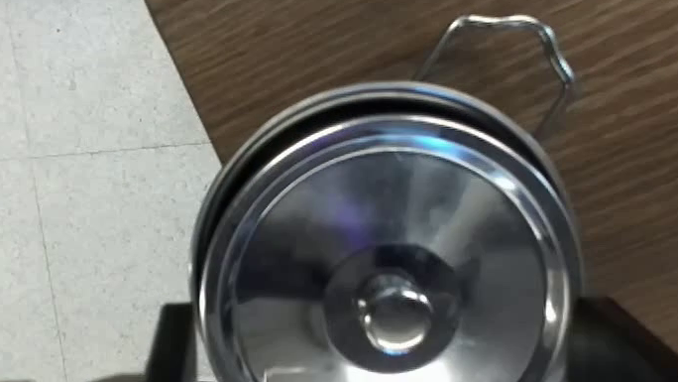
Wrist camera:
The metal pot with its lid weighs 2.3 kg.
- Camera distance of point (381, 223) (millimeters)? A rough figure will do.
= 163
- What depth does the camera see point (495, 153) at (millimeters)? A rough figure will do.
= 162
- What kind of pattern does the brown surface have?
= It has a wood-grain pattern of darker and lighter streaks.
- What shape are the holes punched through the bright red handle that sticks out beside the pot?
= The handle beside the pot isn't red with punched holes; it is a bent loop of silver metal wire.
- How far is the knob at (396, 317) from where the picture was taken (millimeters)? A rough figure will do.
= 164
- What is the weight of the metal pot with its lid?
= The metal pot with its lid weighs 2.3 kg.
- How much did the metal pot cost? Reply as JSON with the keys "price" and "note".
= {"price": null, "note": "The photo doesn't show what the pot cost, so I can't tell."}
